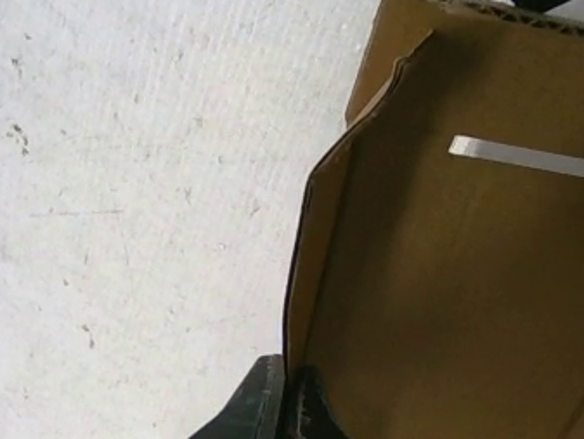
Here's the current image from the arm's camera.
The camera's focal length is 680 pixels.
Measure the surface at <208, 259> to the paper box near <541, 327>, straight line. Around 109 millimeters
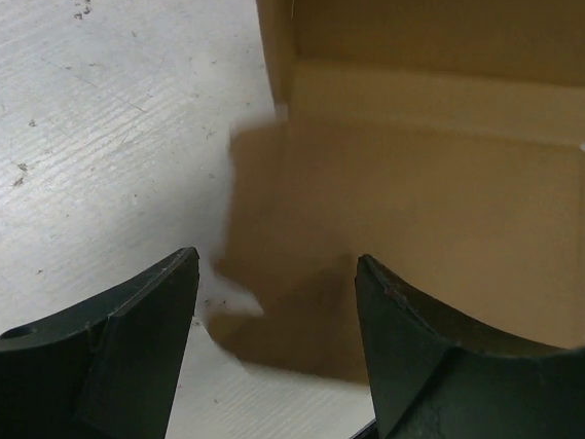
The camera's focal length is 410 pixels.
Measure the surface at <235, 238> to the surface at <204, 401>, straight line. Around 87 millimeters
